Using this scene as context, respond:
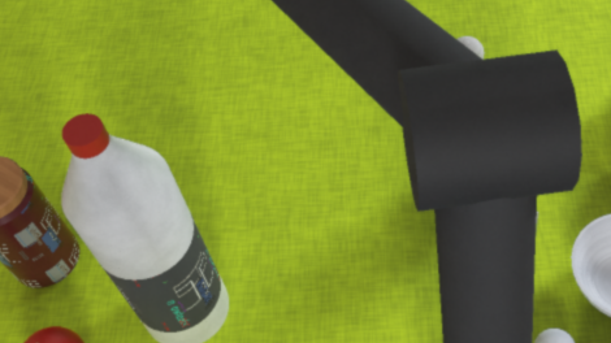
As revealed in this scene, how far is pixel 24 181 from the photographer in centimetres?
80.7

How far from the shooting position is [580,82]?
97.4 cm

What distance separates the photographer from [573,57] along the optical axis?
0.996 meters

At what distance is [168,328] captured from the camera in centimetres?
80.9

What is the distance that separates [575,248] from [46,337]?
0.520 metres

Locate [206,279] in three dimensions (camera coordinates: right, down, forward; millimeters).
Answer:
(-93, 102, 789)

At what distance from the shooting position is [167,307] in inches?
30.40

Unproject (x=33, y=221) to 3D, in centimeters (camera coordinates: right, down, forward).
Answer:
(-26.1, 4.8, 82.5)

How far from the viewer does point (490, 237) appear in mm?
425

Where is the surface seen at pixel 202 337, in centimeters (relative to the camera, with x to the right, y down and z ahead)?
(-10.3, 16.6, 84.3)

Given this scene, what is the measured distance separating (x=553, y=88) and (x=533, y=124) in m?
0.020

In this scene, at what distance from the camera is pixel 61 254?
2.902 feet

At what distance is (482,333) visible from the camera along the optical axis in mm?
471

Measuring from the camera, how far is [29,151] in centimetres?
101.8
